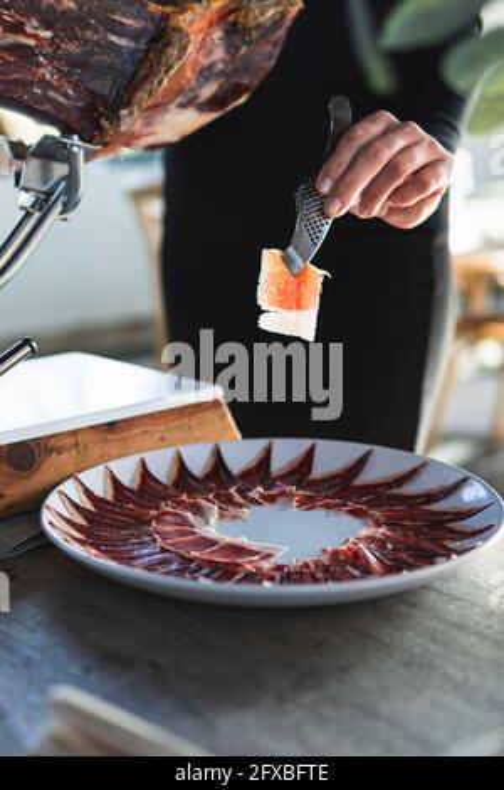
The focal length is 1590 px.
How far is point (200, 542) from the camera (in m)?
0.94
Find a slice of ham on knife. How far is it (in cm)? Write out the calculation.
Pixel: (289, 298)
Opposite edges: (273, 249), (303, 338)
Apparent size = sqrt((303 - 273)^2 + (338 - 249)^2) = 94 px
Physical size ≈ 6.0 cm
Distance = focal length * physical size / apparent size = 1590 * 6.0 / 94 = 101.5 cm
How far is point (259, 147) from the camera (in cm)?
138.9
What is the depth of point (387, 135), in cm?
102.7
